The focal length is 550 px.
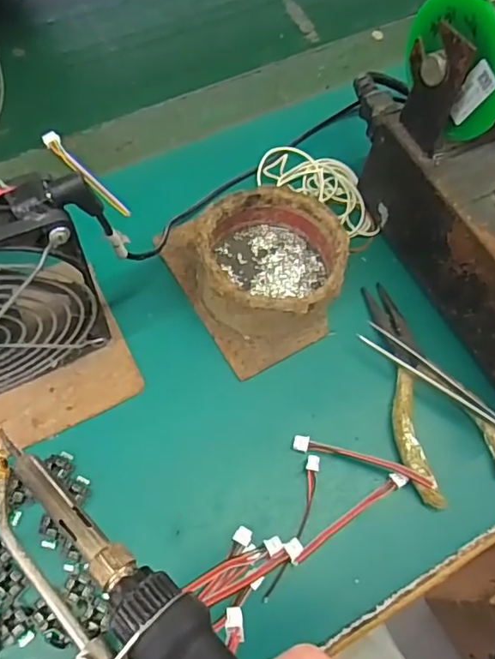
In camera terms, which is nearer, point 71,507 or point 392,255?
point 71,507

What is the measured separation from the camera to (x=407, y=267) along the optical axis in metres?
0.350

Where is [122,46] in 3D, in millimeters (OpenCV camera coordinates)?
(-98, -222, 430)

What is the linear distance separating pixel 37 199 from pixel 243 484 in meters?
0.174

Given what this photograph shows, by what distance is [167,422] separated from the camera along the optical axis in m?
0.304

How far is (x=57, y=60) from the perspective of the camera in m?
0.419

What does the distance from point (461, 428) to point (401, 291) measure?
91 millimetres

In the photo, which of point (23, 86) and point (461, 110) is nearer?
point (461, 110)

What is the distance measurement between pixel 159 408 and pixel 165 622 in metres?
0.168

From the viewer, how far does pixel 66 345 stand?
28.7 cm

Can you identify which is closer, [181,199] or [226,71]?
[181,199]

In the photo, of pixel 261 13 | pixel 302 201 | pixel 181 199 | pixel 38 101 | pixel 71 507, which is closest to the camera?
pixel 71 507

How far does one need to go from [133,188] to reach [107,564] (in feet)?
0.876

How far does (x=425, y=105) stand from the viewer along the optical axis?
289mm

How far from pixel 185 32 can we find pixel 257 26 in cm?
5.9

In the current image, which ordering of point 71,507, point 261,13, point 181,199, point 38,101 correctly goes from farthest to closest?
1. point 261,13
2. point 38,101
3. point 181,199
4. point 71,507

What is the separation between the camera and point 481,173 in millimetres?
300

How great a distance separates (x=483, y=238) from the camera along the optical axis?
28.4 cm

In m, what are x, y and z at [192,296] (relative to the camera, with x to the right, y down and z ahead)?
(-0.034, -0.020, 0.333)

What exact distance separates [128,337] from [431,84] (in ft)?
0.689

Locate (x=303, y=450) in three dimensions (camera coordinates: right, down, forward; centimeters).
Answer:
(3.0, 6.5, 29.6)

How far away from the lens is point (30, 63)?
41.4cm

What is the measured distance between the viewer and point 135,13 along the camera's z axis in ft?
1.463
